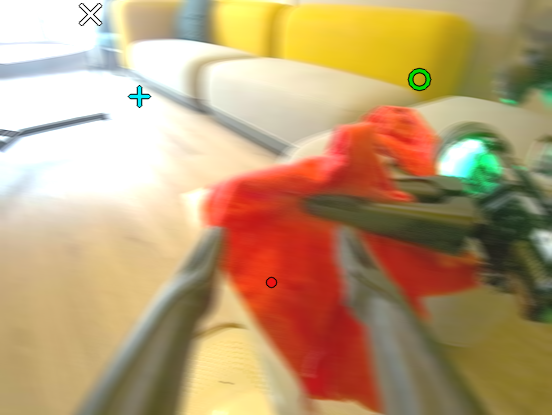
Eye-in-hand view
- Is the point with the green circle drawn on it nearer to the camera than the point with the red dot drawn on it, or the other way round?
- the point with the red dot drawn on it
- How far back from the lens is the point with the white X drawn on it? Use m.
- 2.92 metres
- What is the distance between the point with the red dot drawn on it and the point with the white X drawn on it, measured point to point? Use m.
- 4.00 metres
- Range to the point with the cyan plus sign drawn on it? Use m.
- 2.26 metres
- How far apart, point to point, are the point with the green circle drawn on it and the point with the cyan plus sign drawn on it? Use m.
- 2.05 metres
